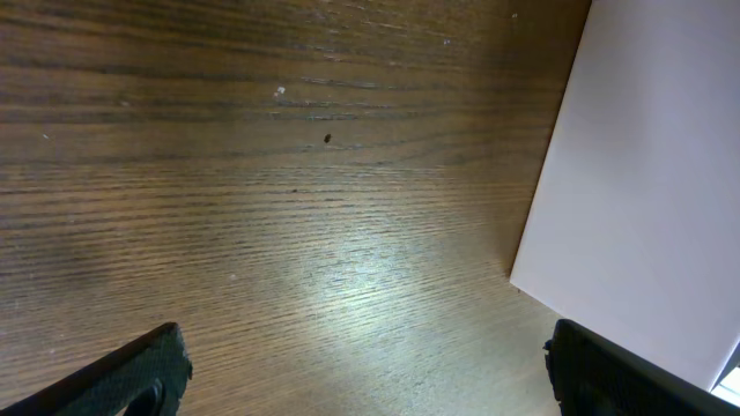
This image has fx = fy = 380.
[INFO] pixel 689,150/pixel 581,29 farther from lens: pixel 581,29
[INFO] nearest pick (pixel 269,163, pixel 496,317): pixel 269,163
[INFO] closer: pixel 661,74 or pixel 389,388: pixel 661,74
[INFO] pixel 574,143 z-depth: 177mm
